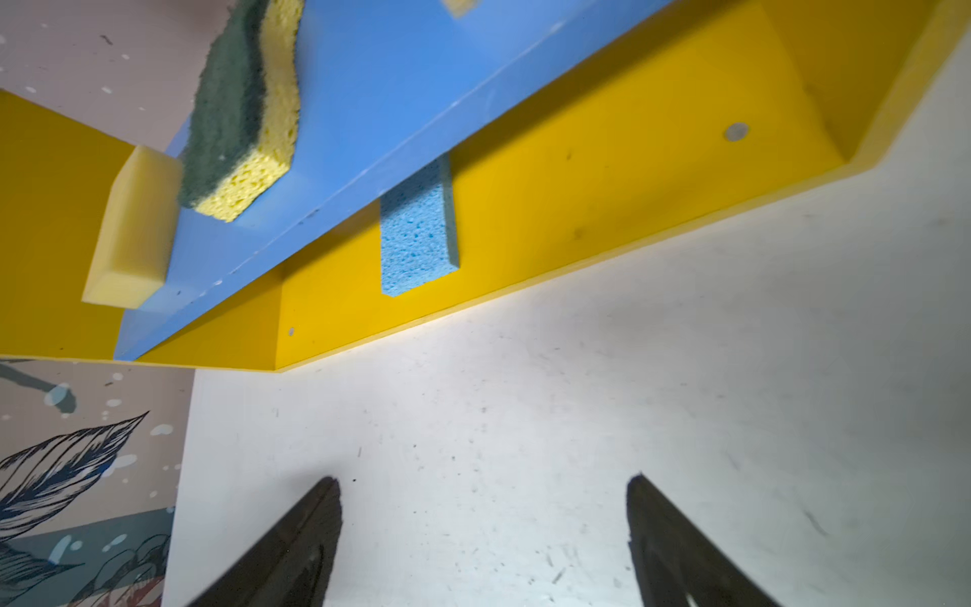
the yellow sponge at 133,249 horizontal side vs hand - Left.
the light blue sponge at 420,245 horizontal side vs hand - Left.
fingertips to the yellow sponge at 133,249 along approach axis - 16 cm.
TCP to the light blue sponge at 420,245 along tool axis - 20 cm.
Vertical direction from the tool axis to the yellow sponge at 133,249 in wrist view - Up.
